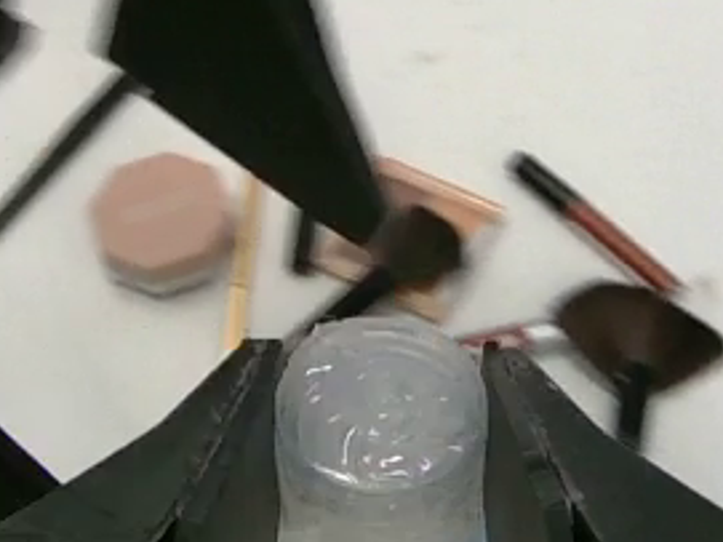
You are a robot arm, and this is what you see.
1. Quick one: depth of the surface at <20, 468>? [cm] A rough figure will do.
around 16 cm
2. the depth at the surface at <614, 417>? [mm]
around 455 mm
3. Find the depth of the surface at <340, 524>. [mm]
around 132 mm
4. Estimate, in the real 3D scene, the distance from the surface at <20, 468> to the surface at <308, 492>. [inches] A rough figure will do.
around 2 in
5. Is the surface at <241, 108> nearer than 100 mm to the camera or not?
no
